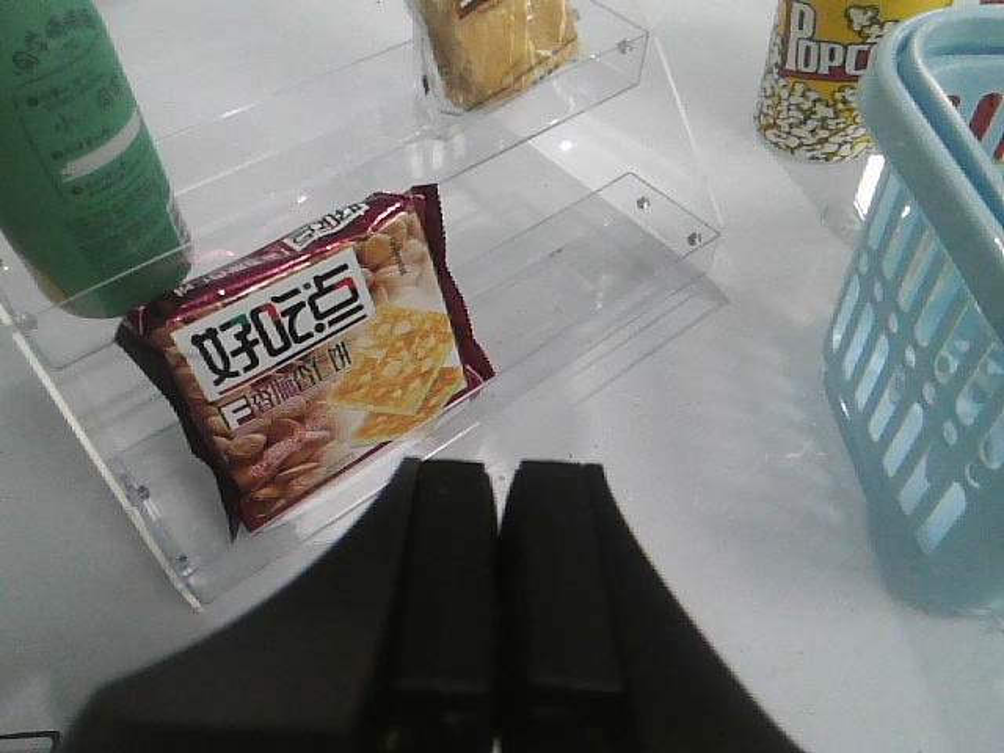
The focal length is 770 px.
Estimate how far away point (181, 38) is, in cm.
66.1
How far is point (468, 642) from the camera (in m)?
0.076
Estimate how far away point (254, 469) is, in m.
0.335
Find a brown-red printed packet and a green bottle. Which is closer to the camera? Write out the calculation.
Brown-red printed packet: pixel (305, 353), depth ~ 32.4 cm
Green bottle: pixel (88, 215), depth ~ 28.7 cm
Comparison: 28.7 < 32.4
Closer to the camera: green bottle
